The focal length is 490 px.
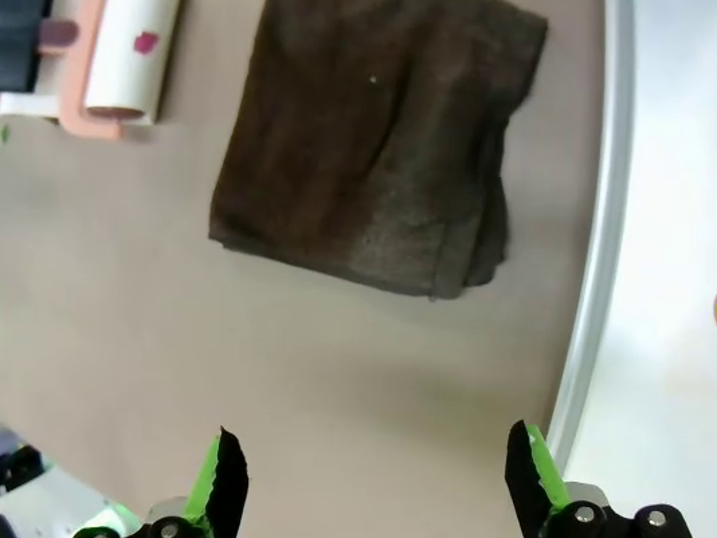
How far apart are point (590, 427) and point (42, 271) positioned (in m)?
0.449

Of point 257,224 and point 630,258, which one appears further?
point 257,224

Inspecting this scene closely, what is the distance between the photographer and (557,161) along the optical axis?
0.226m

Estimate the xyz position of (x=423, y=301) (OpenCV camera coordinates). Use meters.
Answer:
(0.034, 0.017, 0.258)

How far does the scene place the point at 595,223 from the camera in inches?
7.66

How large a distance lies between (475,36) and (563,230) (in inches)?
4.18

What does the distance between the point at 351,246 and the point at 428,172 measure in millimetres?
57

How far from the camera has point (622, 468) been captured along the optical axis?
0.715 feet

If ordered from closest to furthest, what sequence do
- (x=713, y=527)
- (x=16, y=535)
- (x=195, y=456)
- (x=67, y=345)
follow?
(x=713, y=527) → (x=195, y=456) → (x=67, y=345) → (x=16, y=535)

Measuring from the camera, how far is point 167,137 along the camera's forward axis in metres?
0.318

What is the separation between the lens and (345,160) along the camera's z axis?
0.257 meters

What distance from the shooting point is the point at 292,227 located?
0.272 metres

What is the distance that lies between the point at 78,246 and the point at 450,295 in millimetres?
306

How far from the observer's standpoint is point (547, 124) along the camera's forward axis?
227mm

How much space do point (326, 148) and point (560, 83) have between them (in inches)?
5.04

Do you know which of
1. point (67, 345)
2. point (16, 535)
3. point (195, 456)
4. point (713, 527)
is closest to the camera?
point (713, 527)

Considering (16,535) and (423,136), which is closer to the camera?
(423,136)

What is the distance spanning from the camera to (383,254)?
24.9cm

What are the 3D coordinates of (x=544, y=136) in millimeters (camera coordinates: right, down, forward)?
(92, -67, 228)

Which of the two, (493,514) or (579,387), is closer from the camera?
(579,387)

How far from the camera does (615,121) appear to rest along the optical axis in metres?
0.191

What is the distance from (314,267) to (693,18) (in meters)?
0.252

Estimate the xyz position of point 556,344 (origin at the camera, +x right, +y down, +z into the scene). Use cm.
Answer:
(10.0, 3.7, 23.2)
